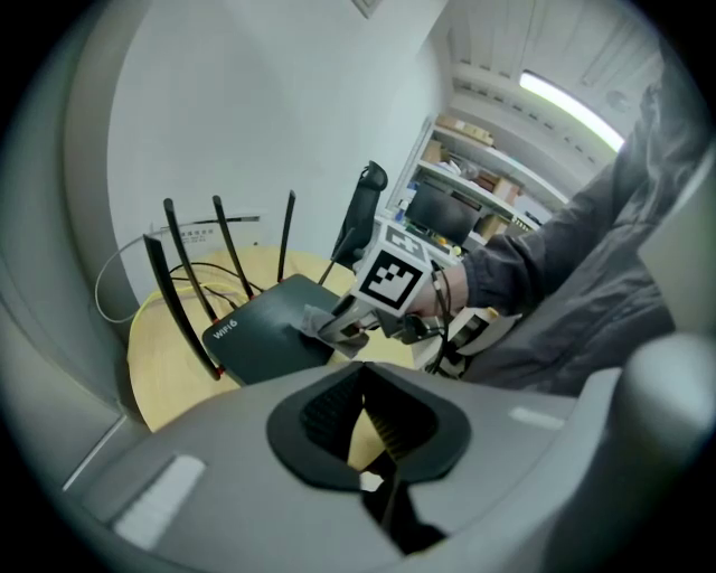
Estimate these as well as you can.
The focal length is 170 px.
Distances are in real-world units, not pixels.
Pixel 313,346 and pixel 452,369 sit about 1668 mm from each other.
Between pixel 279,311 and pixel 303,149, the nearer to the camera turns out to be pixel 279,311.
From the viewpoint of this photo, pixel 313,346 is 253 mm away.
The z-distance from the camera to pixel 261,236 is 493 mm.
In this image, the depth of pixel 452,369 is roughly 1408 mm.
Relative to the camera, pixel 265,334 sits at a depth of 234 mm.
